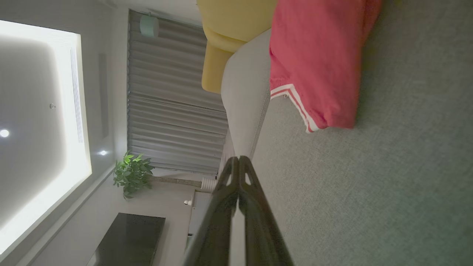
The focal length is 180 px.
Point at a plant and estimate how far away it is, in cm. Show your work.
Pixel: (133, 173)
Edges: (130, 198), (135, 157)
Apparent size = √((135 - 130)² + (198 - 157)²) = 41 px
Actual size ≈ 73.4 cm
Depth = focal length · actual size / apparent size = 180 · 73.4 / 41 = 322.2 cm
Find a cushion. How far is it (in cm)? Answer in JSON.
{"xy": [317, 41], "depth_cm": 15.0}
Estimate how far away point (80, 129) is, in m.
2.77
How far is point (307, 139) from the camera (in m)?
0.21
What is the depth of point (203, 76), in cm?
275.6
